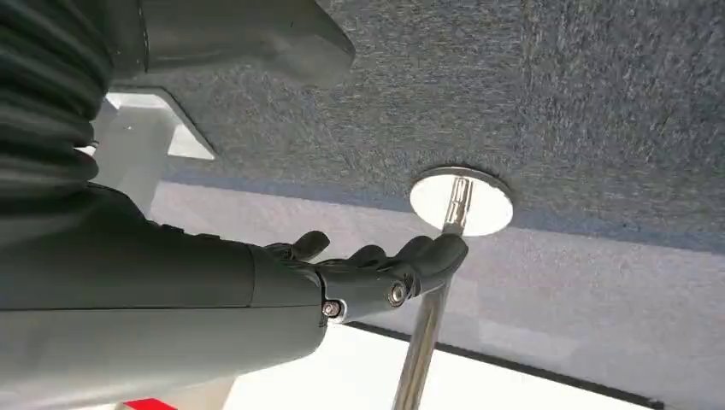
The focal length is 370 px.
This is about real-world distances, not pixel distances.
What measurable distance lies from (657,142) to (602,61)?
0.243 metres

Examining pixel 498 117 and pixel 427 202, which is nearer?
pixel 498 117

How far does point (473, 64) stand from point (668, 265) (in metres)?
0.885

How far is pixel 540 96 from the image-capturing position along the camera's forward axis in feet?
2.461

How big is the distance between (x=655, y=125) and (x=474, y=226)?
20.52 inches

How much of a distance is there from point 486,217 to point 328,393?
1.873m

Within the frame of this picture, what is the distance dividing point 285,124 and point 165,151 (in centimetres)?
40.7

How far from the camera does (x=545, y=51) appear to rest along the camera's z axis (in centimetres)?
67.1

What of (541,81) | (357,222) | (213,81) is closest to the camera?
(541,81)

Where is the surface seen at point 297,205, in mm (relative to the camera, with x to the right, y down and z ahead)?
(-255, -9, 1450)

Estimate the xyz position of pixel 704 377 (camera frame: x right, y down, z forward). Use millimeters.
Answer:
(1524, 757, 1639)

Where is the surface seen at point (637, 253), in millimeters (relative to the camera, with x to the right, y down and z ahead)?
(803, 134, 1073)

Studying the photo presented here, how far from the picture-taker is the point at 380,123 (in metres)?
0.946

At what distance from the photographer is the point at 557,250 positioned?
118.2 centimetres

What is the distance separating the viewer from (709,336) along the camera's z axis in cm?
133.9

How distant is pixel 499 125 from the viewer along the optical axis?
840mm

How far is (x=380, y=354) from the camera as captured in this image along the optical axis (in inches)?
97.57

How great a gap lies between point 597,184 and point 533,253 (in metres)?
0.398

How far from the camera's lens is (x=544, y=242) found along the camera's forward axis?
1162 millimetres

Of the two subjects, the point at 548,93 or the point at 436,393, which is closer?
the point at 548,93

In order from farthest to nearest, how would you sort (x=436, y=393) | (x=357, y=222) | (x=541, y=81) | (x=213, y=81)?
(x=436, y=393) > (x=357, y=222) > (x=213, y=81) > (x=541, y=81)

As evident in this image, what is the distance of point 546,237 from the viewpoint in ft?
3.727
